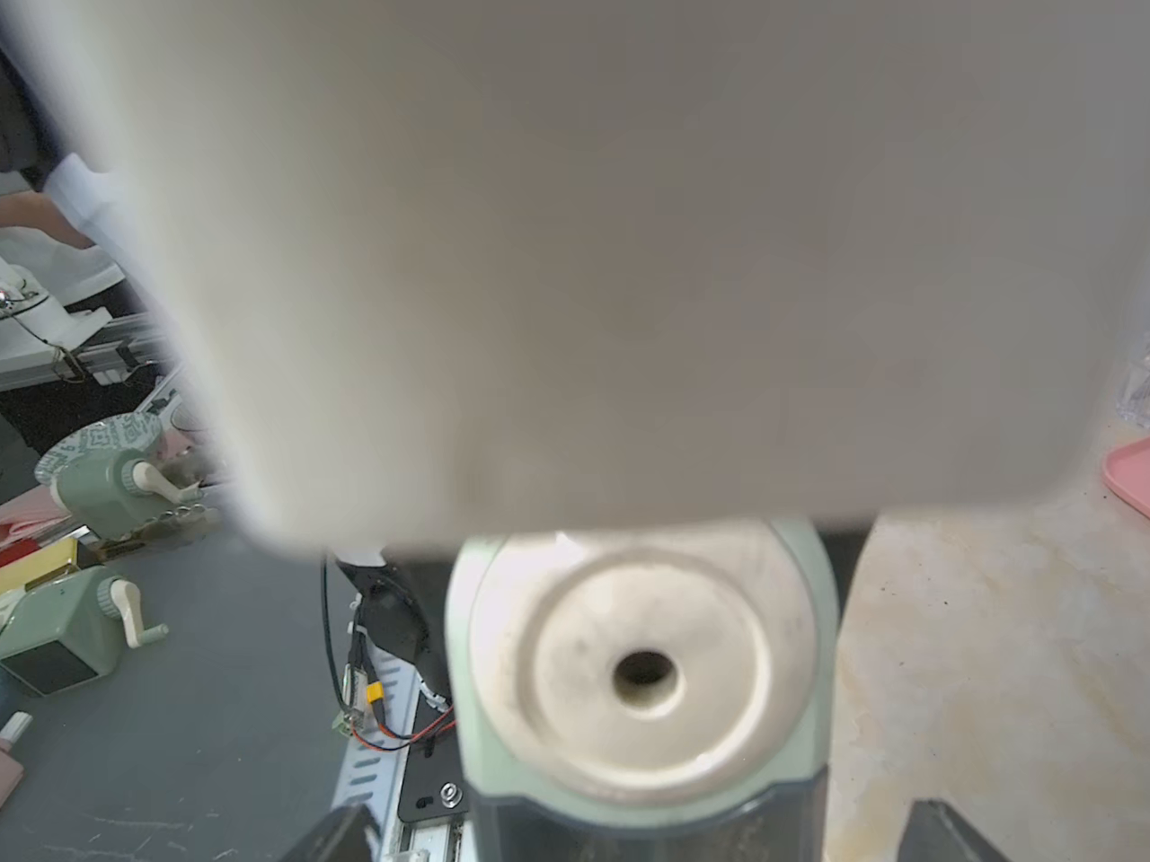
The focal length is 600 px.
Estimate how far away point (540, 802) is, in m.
0.09
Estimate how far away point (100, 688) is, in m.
0.47
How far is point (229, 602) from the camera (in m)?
0.52
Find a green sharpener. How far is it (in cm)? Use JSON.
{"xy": [65, 637], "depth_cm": 44.9}
